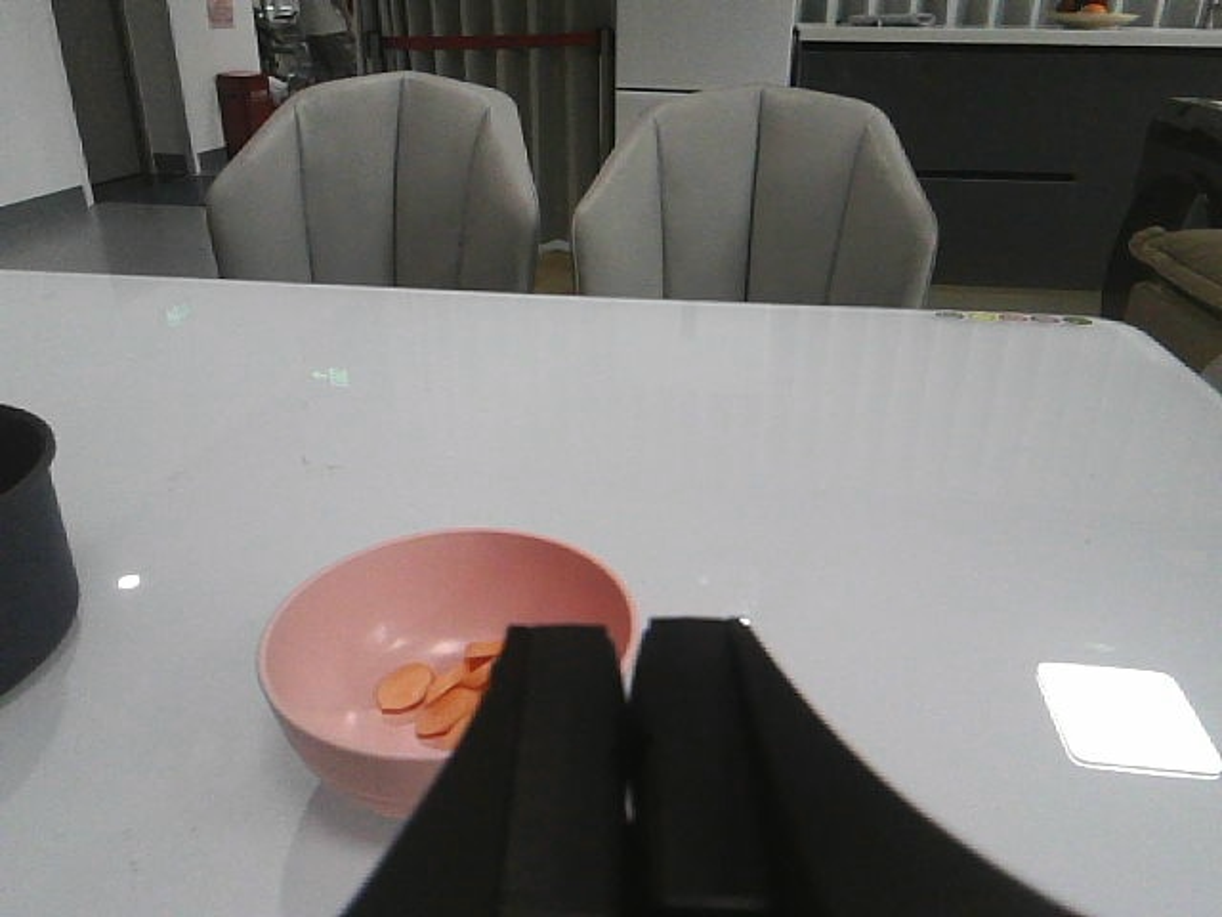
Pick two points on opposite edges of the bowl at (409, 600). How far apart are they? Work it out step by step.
Actual size ~ 13.2 cm
Opposite edges: (289, 741), (581, 550)
Size in the image = sqrt((581 - 289)**2 + (741 - 550)**2) = 349 px
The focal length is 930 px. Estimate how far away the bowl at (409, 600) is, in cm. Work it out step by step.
Distance = focal length * actual size / size in the image = 930 * 13.2 / 349 = 35.2 cm
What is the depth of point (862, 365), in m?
0.733
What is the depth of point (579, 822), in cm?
7.9
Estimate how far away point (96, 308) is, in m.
0.860
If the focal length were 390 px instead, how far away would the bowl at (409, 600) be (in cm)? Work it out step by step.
Distance = focal length * actual size / size in the image = 390 * 13.2 / 349 = 14.8 cm
